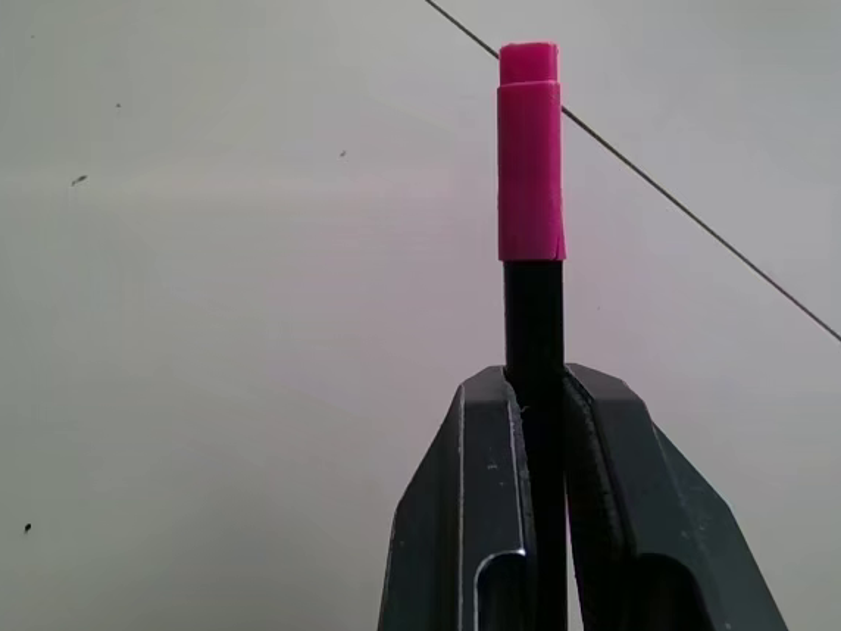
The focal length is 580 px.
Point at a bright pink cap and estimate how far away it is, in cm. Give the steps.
Pixel: (528, 155)
Edges: (527, 43), (532, 260)
Size in the image = √((532 − 527)² + (260 − 43)²) = 217 px
Real size ≈ 3.2 cm
Distance from the camera = focal length × real size ÷ size in the image = 580 × 3.2 ÷ 217 = 8.6 cm
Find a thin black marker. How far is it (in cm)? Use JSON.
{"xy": [531, 315], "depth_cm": 8.8}
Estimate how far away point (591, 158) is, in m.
0.194
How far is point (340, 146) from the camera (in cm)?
18.1
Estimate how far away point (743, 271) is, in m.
0.188
